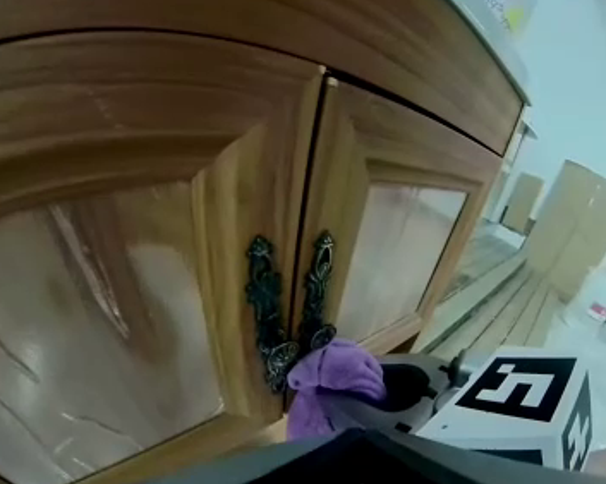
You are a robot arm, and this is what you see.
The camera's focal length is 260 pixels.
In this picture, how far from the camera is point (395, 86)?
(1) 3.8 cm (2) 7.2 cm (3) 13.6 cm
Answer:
3
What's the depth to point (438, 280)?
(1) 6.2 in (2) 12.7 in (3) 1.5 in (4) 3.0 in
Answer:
2
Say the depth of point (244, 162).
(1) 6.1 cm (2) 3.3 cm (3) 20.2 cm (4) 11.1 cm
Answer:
4
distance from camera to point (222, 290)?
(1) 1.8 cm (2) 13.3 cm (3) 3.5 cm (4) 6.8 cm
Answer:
2
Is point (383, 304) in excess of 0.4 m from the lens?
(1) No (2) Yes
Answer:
1
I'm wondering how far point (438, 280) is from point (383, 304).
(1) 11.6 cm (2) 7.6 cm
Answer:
1
